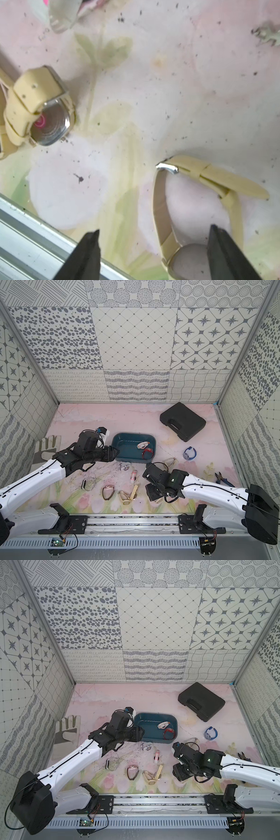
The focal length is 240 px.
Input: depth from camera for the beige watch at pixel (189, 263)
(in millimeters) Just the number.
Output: 147
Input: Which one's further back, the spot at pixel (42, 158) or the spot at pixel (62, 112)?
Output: spot at pixel (42, 158)
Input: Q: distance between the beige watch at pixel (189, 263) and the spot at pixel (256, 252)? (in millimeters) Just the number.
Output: 43
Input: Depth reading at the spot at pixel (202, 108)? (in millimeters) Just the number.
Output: 137
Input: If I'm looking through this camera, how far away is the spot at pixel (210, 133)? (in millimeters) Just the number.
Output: 140
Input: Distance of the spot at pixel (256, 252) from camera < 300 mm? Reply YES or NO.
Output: YES
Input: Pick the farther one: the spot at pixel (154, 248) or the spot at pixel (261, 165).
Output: spot at pixel (154, 248)
